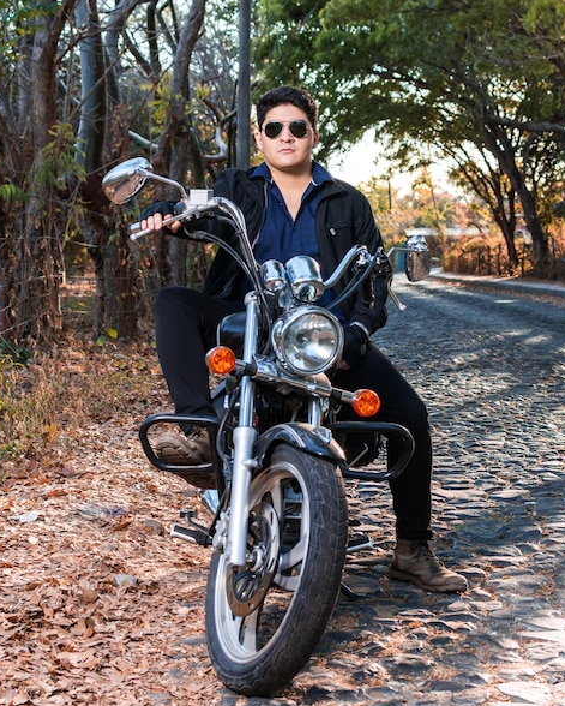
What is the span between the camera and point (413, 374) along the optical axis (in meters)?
11.0

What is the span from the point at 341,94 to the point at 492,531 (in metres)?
29.7

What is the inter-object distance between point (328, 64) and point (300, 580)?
3089 cm

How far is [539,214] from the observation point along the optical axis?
123ft

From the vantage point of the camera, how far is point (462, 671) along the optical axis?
10.8 feet

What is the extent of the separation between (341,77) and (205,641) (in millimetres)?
29989

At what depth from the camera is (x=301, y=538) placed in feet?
9.89

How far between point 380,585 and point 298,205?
1.51 metres

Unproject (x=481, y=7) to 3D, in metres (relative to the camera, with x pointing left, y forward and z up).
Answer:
(-3.92, 21.24, 6.80)

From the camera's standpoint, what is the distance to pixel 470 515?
17.5 ft

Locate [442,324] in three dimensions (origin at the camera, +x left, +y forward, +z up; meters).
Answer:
(-2.61, 17.64, 0.46)

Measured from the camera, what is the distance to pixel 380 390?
12.9ft

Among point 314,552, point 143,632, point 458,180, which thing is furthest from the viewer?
point 458,180

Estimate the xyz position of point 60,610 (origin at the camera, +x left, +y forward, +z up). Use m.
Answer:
(0.80, 3.89, -0.92)

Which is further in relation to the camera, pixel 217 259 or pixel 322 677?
pixel 217 259

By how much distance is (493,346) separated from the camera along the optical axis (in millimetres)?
13671

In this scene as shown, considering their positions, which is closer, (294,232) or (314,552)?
(314,552)

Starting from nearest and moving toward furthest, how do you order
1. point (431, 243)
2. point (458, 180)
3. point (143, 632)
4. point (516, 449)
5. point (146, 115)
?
point (143, 632) → point (516, 449) → point (146, 115) → point (458, 180) → point (431, 243)

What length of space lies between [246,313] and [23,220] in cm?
763

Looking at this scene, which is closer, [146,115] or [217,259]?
[217,259]

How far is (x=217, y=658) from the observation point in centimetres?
320

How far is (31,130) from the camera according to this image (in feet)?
34.5

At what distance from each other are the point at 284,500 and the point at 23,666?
38.3 inches
